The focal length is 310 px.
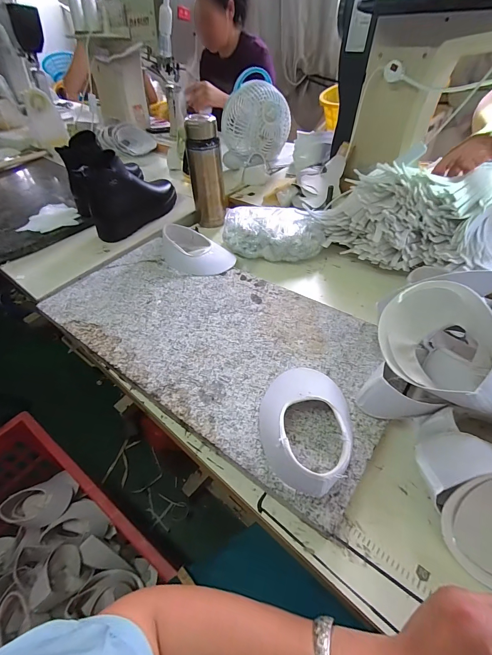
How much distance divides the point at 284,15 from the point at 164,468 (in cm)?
246.4

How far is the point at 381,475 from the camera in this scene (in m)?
0.362

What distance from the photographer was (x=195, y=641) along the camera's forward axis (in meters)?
0.243

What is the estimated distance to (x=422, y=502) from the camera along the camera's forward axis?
0.339m

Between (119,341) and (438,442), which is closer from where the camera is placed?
(438,442)

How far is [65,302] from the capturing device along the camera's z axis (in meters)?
0.572

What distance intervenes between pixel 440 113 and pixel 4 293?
246.5 cm

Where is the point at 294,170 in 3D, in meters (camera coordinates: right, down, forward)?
(0.152, -0.499, 0.983)

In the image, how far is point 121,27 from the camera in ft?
3.516

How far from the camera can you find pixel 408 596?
285 mm

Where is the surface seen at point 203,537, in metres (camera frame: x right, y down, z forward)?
(-0.131, 0.645, 0.951)

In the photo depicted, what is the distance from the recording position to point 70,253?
70.8cm

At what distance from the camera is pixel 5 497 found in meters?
0.798

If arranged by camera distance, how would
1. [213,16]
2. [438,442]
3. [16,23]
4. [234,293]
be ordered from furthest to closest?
[16,23] > [213,16] > [234,293] > [438,442]

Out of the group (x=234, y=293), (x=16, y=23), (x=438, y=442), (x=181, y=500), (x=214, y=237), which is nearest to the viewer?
(x=438, y=442)

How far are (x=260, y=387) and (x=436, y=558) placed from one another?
0.251 meters

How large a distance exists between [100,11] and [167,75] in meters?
0.271

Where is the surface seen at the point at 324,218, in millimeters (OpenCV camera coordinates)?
(164, -229, 654)

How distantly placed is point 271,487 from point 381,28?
3.063ft

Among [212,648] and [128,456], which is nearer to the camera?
[212,648]

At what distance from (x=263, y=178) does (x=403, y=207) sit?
1.546ft

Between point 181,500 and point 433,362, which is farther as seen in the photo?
point 181,500

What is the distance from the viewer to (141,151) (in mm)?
1176
